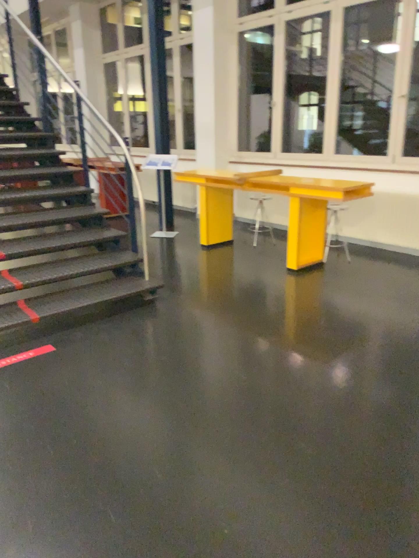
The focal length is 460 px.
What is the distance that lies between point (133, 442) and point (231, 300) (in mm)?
1855

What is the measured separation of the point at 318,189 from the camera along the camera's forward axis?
426cm

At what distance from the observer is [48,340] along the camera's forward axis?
127 inches

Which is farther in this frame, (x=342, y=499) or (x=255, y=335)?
(x=255, y=335)

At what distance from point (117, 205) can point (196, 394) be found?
2.43 metres

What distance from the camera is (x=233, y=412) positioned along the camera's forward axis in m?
2.38

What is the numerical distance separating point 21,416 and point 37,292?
1376 millimetres

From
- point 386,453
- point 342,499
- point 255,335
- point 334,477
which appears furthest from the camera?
point 255,335

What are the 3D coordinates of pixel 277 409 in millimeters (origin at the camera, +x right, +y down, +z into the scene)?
(355, 710, 2385)

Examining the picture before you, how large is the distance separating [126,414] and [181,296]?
1.69 m

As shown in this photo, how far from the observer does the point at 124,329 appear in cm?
340

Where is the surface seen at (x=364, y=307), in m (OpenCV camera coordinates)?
(1.24, 0.27, 3.66)

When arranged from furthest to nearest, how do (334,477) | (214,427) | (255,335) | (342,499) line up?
(255,335), (214,427), (334,477), (342,499)

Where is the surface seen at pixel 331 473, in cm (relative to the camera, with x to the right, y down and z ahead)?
(52, 85, 195)

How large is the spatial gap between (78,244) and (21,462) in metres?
2.31

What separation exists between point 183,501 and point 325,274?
119 inches

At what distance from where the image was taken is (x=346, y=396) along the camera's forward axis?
248cm

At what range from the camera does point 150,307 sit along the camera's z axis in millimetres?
3787

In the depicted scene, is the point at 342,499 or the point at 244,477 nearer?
the point at 342,499

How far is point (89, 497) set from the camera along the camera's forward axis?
6.07 feet

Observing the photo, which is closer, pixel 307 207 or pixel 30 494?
pixel 30 494

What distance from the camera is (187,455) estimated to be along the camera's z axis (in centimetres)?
207

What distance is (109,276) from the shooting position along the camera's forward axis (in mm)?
4016
